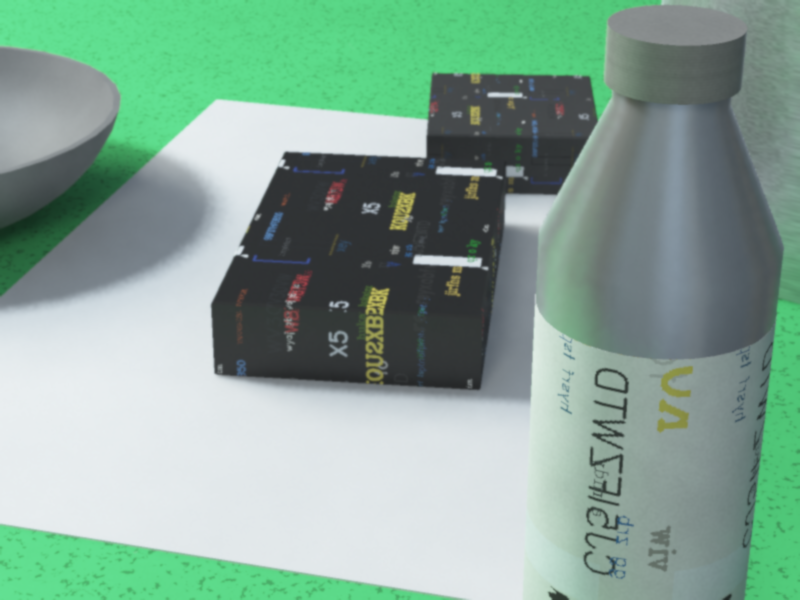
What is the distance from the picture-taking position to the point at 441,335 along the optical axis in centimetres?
55.3

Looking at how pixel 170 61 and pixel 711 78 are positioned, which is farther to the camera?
pixel 170 61

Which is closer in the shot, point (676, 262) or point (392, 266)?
point (676, 262)

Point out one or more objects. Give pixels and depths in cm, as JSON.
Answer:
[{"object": "box", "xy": [513, 124], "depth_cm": 71.3}]

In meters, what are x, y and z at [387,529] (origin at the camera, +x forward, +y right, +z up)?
(0.488, -0.004, -0.066)

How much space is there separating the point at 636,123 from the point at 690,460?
3.06 inches

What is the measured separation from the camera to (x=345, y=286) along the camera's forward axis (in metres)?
0.569

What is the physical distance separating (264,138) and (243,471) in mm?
285

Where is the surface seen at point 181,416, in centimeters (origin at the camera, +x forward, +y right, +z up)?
(54.6, -7.0, -3.7)

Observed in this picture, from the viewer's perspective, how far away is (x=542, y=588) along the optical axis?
0.416 meters

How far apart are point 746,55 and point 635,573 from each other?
261mm

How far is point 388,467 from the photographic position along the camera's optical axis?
51.8cm

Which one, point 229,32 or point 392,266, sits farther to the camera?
point 229,32

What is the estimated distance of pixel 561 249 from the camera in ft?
1.240

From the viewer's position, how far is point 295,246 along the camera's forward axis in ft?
1.961

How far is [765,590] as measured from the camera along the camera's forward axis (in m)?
0.464

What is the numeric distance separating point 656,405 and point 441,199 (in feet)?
0.883

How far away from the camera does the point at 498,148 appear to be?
0.704 meters
